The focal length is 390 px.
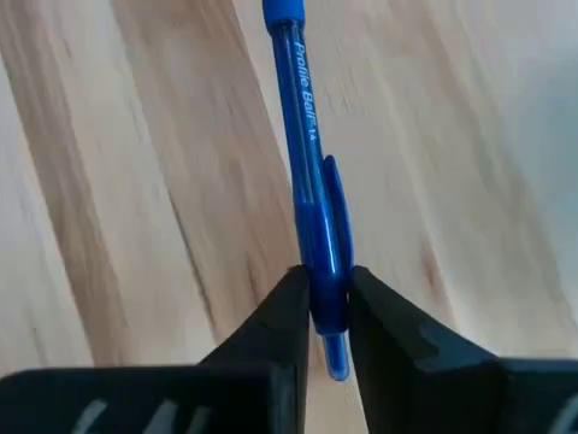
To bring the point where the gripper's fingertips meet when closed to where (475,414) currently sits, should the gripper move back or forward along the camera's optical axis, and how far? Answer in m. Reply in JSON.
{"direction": "back", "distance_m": 0.065}

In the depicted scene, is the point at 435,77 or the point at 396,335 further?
the point at 435,77

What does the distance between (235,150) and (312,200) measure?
0.052m

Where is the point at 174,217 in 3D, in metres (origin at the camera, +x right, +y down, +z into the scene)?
(-0.041, 0.000, 0.141)

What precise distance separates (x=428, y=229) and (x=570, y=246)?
2.16 inches

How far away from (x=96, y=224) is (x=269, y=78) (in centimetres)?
8.2

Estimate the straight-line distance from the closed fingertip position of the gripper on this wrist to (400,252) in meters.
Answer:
0.045

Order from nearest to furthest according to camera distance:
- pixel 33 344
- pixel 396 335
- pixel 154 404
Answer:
pixel 154 404
pixel 396 335
pixel 33 344

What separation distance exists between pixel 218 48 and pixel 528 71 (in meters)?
0.117

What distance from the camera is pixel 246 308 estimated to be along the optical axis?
141 millimetres

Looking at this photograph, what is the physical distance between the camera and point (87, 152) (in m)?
0.141

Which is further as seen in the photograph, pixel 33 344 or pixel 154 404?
pixel 33 344

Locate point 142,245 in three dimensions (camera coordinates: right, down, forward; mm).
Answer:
(-53, 10, 141)

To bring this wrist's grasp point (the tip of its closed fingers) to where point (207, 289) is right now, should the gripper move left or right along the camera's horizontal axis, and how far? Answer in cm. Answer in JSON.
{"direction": "left", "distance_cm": 4.1}

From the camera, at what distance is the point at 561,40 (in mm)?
147

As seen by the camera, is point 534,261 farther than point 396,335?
Yes

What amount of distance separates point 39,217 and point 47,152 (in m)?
0.024

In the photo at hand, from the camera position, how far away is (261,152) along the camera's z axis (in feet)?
0.469

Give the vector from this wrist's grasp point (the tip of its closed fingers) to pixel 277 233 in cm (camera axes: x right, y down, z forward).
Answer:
(-1.6, -1.3, 3.3)

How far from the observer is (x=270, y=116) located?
0.144 m

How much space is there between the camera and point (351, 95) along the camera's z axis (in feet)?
0.475

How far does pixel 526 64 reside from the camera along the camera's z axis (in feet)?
0.481

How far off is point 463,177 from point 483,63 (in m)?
0.044

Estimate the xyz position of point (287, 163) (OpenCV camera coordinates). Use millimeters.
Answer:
(-1, -20, 143)

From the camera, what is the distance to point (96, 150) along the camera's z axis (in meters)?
0.142

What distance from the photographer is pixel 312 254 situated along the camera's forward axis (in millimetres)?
102

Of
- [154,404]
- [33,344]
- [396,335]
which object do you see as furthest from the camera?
[33,344]
